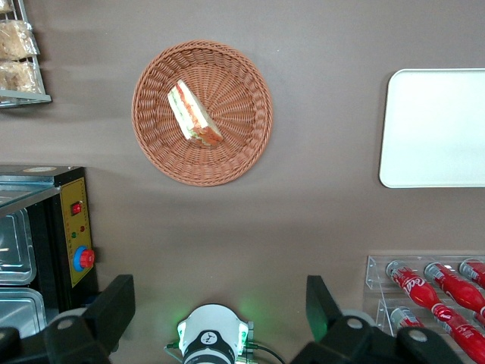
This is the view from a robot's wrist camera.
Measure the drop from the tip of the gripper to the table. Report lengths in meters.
The tips are 0.533 metres up.
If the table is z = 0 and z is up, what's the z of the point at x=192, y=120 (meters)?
Its height is 0.118 metres.
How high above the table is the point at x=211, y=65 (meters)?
It's 0.017 metres up.
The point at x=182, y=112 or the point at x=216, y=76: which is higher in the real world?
It's the point at x=182, y=112.
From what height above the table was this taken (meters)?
It's 0.679 metres up.
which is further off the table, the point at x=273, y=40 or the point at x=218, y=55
The point at x=218, y=55 is higher.
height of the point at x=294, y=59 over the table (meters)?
It's 0.000 metres up.
